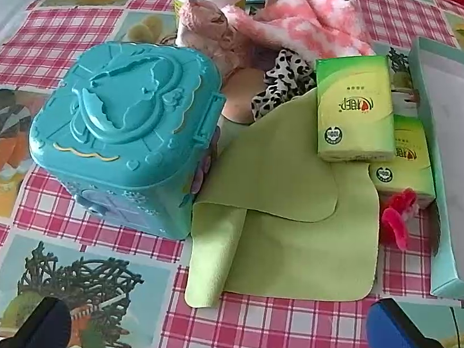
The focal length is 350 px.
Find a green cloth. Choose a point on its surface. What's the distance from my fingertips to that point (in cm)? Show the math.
Where the fingertips would meet: pixel (215, 292), depth ~ 13.1 cm
Green cloth: pixel (286, 222), depth ~ 20.2 cm
Forward = object depth - fingertip depth = 20.2 - 13.1 = 7.1 cm
Right of the fingertips ~ 4.1 cm
Down from the fingertips ~ -2.3 cm
Straight-line distance = sqrt(forward**2 + right**2 + down**2) = sqrt(7.1**2 + 4.1**2 + (-2.3)**2) = 8.5 cm
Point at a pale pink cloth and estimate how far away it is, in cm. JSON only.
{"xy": [311, 19], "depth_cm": 22.9}
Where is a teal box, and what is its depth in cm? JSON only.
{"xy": [124, 132], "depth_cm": 13.5}
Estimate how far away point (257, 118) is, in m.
0.214
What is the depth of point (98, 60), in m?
0.162
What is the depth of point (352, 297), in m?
0.185
